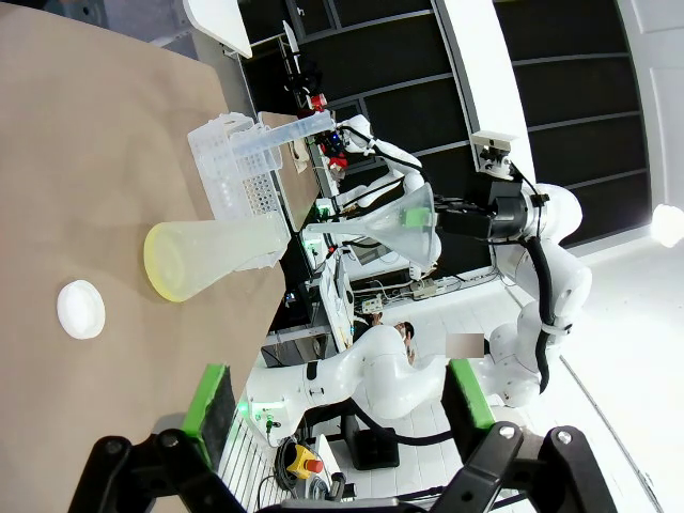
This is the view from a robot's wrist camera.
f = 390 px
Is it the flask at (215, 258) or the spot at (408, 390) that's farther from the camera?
the spot at (408, 390)
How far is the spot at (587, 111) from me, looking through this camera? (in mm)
approx. 4091 mm
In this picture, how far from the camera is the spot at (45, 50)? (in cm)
approx. 27.5 cm
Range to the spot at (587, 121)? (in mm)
approx. 4139 mm
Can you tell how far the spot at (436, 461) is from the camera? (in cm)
approx. 276.1 cm
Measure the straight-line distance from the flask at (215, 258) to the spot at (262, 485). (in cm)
approx. 67.0 cm
